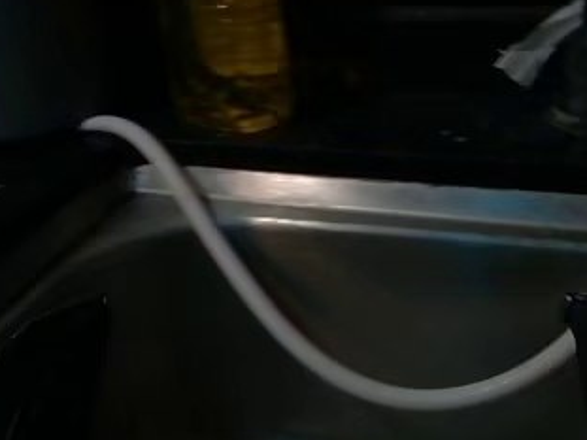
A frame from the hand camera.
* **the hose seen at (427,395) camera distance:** 15.7 inches.
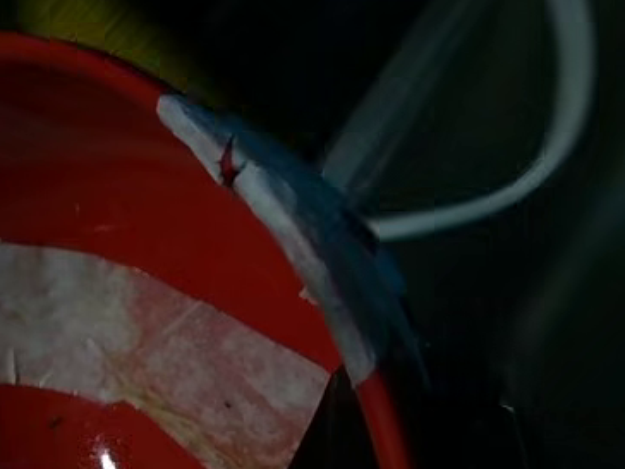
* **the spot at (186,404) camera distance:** 5.7 inches.
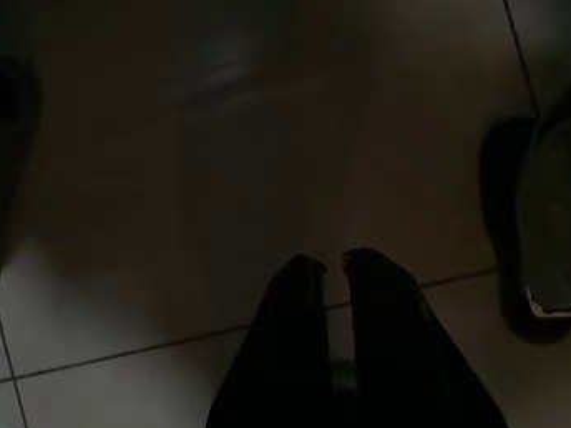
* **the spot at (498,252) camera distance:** 23.6 inches.
